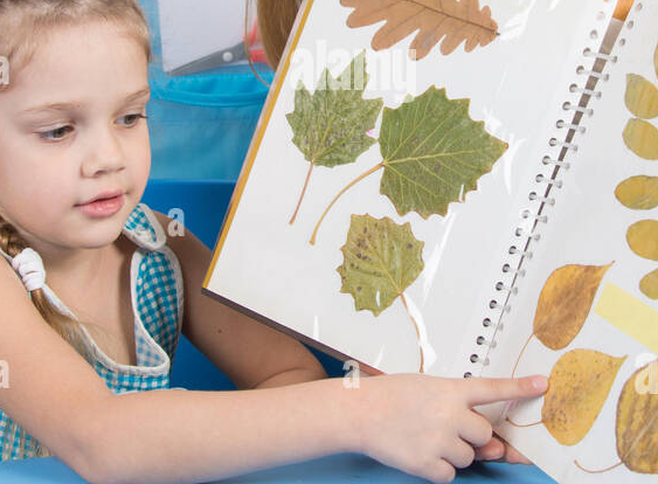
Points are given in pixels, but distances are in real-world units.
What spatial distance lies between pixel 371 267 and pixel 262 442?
0.42 feet

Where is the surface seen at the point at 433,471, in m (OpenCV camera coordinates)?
(0.06, 0.12, 0.68)

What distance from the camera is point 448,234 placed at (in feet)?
2.40

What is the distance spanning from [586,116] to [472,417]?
0.18 m

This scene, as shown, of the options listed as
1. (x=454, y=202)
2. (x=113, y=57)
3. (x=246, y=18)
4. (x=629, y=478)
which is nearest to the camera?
(x=629, y=478)

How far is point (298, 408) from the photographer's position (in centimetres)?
71

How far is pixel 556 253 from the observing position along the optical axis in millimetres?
686

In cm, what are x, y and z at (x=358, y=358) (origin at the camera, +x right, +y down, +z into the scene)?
(2, 7, 75)

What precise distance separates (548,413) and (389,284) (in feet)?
0.44

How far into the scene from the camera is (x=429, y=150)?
29.5 inches

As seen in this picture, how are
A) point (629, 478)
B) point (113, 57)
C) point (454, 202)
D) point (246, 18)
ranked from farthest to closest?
point (246, 18) → point (113, 57) → point (454, 202) → point (629, 478)

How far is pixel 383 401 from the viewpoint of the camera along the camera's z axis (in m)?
0.70

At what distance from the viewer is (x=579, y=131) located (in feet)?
2.27

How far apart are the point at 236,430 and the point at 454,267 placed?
156 mm

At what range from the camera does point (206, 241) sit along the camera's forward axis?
110 cm

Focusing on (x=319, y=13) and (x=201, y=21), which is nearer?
(x=319, y=13)

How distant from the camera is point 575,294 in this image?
2.19 feet

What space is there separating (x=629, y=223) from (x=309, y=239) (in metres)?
0.22

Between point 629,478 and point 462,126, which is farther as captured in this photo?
point 462,126

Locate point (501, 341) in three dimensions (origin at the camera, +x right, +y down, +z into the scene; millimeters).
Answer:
(99, 56, 708)

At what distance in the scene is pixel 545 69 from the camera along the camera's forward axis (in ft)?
2.32

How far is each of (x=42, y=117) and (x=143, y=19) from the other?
0.12m

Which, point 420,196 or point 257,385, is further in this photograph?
point 257,385
